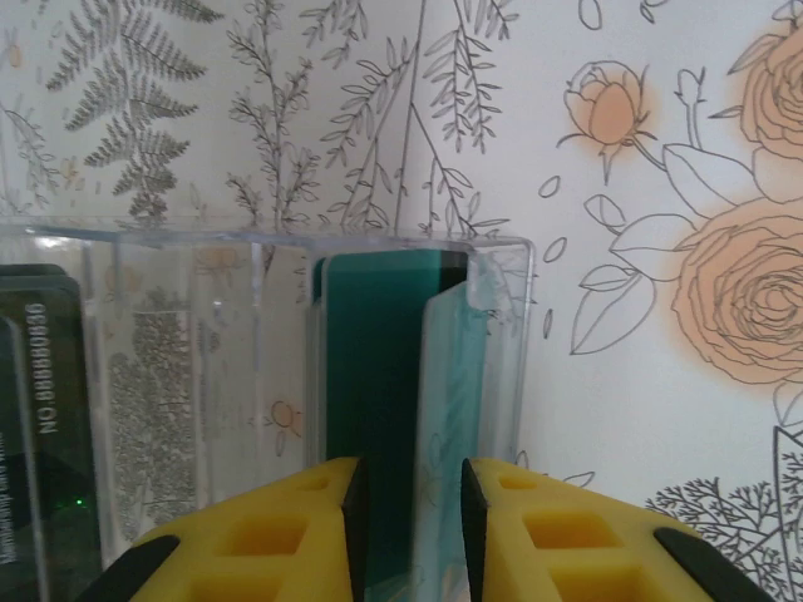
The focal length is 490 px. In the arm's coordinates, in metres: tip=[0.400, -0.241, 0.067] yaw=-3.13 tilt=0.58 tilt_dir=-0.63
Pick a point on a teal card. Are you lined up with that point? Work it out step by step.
Teal card: pixel (378, 378)
Spot straight below the gripper: (434, 462)
Offset right in the picture ≈ -0.008 m
Offset up in the picture ≈ 0.020 m
Picture right, in the arm's axes = (cos(yaw), sin(yaw)) = (cos(-3.13), sin(-3.13)) = (-1.000, -0.012)
Picture up, in the arm's axes = (-sin(yaw), cos(yaw)) = (0.012, -1.000)
Move = offset right × picture right + offset up × picture up = -0.008 × (-1.000, -0.012) + 0.020 × (0.012, -1.000) = (0.008, -0.020) m
New position = tip + move = (0.400, -0.241) + (0.008, -0.020) = (0.408, -0.261) m
Distance to move = √(0.008² + (-0.020)²) = 0.022 m
Lined up (within 0.02 m)? 0.022 ≥ 0.02, so no
